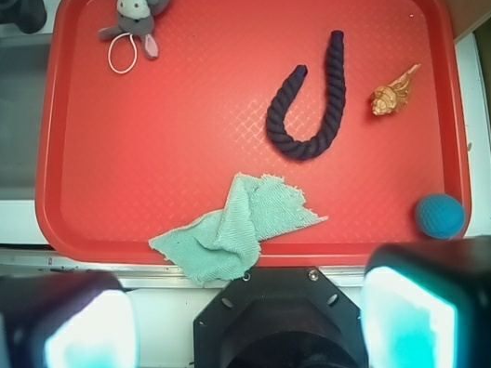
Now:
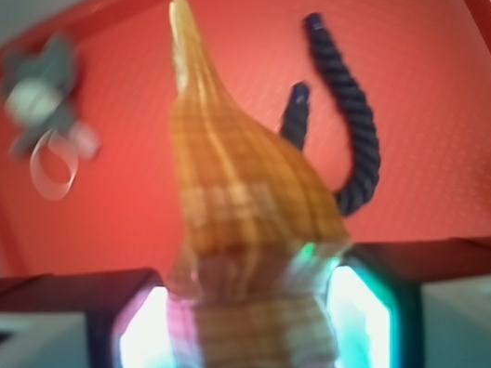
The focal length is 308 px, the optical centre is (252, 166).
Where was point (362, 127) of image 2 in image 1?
[334, 107]
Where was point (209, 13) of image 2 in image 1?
[266, 5]
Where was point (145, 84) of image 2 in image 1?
[206, 30]
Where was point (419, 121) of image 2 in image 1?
[372, 124]
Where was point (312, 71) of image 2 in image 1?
[315, 65]
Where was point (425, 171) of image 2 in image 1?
[363, 158]
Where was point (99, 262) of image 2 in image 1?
[120, 128]
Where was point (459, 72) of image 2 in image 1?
[410, 105]
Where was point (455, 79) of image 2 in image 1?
[406, 108]
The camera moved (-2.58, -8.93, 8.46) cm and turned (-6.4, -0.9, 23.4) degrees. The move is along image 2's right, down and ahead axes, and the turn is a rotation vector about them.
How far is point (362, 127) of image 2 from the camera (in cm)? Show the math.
Same point in image 1: (334, 107)
Lens distortion: small
With the camera's turn undone = (334, 107) rotated by (6.4, 0.9, -23.4) degrees = (303, 41)
Shift in y = 41 - 127 = -86 px
Pixels from centre = 41 - 166 = -125 px
Depth = (focal length * move down - pixels from centre * move ahead) / shift = (308 * (-8.93) - (-125) * 8.46) / (-86) = (-2750.44 - (-1057.5)) / (-86) = -1692.94 / (-86) = 19.7 cm
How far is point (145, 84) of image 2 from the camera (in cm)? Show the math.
Same point in image 1: (206, 30)
Lens distortion: small
With the camera's turn undone = (206, 30) rotated by (6.4, 0.9, -23.4) degrees = (149, 19)
Shift in y = 19 - 84 = -65 px
Pixels from centre = 19 - 166 = -147 px
Depth = (focal length * move down - pixels from centre * move ahead) / shift = (308 * (-8.93) - (-147) * 8.46) / (-65) = (-2750.44 - (-1243.62)) / (-65) = -1506.82 / (-65) = 23.2 cm
